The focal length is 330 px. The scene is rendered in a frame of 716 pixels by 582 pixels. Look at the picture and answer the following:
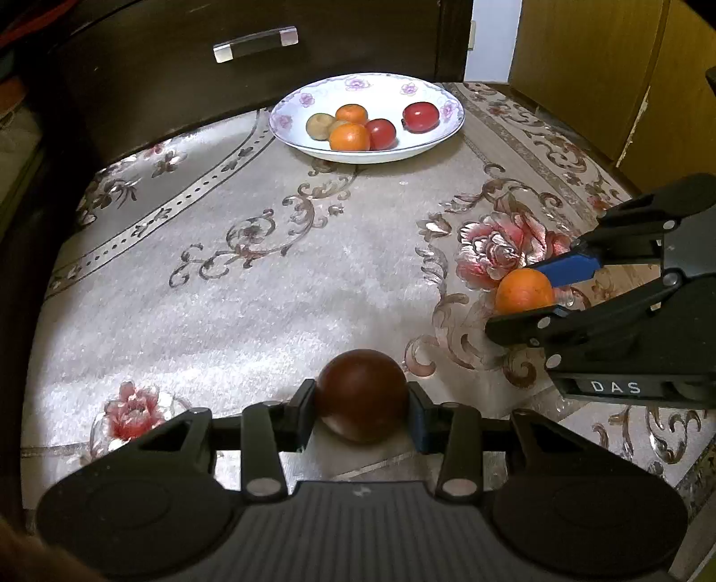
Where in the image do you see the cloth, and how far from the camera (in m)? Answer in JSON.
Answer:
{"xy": [268, 278], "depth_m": 0.207}

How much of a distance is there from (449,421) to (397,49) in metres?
0.408

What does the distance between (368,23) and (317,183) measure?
8.88 inches

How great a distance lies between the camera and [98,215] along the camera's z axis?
25.7 cm

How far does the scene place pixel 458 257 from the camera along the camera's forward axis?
209mm

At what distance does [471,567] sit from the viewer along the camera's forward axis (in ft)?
0.126

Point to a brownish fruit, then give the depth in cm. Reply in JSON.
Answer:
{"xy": [320, 125], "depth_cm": 25.9}

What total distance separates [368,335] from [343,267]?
5.1 centimetres

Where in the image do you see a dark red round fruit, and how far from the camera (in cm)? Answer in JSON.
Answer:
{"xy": [361, 394], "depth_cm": 12.3}

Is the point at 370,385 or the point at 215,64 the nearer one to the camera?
the point at 370,385

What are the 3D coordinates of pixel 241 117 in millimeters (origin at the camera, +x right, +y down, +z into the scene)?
(-136, -220, 319)

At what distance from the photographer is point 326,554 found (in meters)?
0.043

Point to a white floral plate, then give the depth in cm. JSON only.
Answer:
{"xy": [313, 149], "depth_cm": 22.7}

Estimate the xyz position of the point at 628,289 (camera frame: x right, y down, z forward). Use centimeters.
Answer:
(19.8, -1.5, 18.6)

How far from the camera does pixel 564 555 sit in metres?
0.035

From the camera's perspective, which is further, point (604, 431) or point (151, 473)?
point (604, 431)

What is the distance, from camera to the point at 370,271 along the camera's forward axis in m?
0.206

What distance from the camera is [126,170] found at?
28.7cm

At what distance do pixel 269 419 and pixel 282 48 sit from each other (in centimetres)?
37.0

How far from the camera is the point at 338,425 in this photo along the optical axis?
0.420 feet

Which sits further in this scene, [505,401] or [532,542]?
[505,401]

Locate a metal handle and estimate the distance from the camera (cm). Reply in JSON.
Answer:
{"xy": [254, 43], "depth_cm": 24.5}

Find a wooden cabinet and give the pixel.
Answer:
(595, 67)
